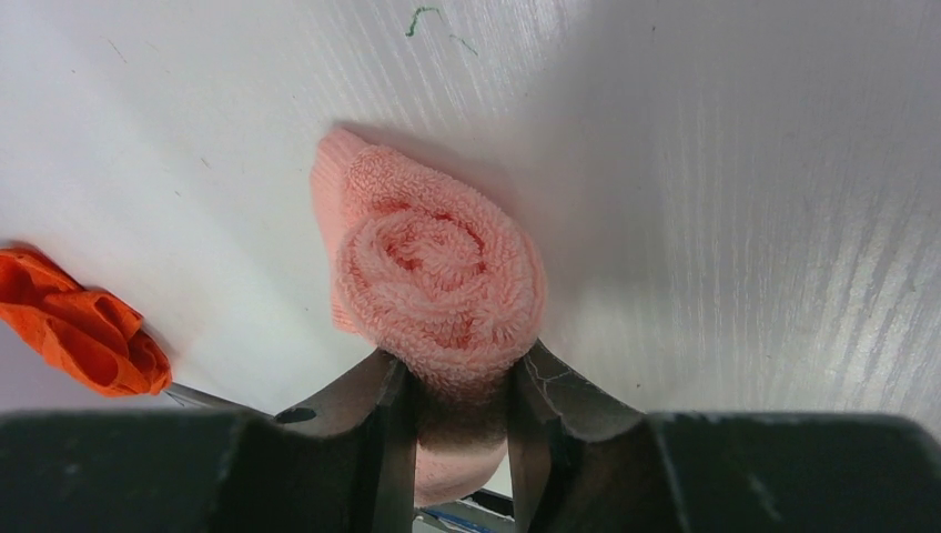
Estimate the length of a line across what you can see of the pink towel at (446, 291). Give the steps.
Physical size ≈ 5.1 cm
Edge pixels: (356, 332), (535, 252)
Size in the image = √((535 - 356)² + (332 - 252)²) = 196 px
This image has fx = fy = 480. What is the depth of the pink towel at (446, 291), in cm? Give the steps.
Distance = focal length × physical size / size in the image = 480 × 5.1 / 196 = 12.5 cm
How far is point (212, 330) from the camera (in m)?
0.353
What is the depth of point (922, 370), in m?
0.116
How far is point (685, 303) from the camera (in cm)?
13.4
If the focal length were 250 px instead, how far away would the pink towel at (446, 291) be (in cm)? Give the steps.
Distance = focal length × physical size / size in the image = 250 × 5.1 / 196 = 6.5 cm
